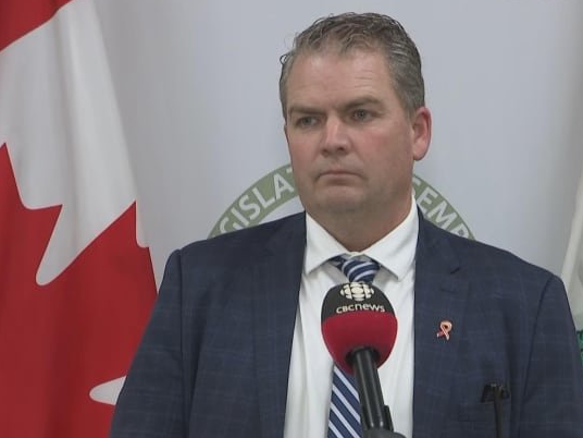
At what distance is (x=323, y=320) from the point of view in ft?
9.74

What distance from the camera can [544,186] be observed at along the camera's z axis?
601 centimetres

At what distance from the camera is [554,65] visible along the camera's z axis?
6.00 metres

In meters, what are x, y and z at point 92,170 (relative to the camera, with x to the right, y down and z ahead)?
(-0.48, -0.12, 5.27)

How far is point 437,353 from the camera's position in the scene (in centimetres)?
406

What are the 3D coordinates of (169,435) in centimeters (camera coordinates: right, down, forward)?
(-23, 41, 407)

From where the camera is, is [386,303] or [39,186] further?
[39,186]

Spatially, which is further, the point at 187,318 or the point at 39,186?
the point at 39,186

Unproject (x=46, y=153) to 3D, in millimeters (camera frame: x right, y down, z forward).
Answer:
(-593, -159, 5240)

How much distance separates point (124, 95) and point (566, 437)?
2.25 meters

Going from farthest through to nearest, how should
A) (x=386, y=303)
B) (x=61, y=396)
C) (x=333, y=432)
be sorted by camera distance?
(x=61, y=396)
(x=333, y=432)
(x=386, y=303)

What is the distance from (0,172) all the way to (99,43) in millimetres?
451

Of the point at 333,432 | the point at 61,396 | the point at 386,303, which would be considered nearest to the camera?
the point at 386,303

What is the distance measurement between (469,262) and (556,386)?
417 millimetres

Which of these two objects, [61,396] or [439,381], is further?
[61,396]

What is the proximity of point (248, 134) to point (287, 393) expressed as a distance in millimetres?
1984

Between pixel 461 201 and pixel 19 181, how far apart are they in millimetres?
1383

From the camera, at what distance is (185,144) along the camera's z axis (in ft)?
19.6

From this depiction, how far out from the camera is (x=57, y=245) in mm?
5231

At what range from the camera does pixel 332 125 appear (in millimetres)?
4183

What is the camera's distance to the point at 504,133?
6.01 metres

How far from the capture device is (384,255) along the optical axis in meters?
4.37

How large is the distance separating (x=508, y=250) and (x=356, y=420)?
2164mm
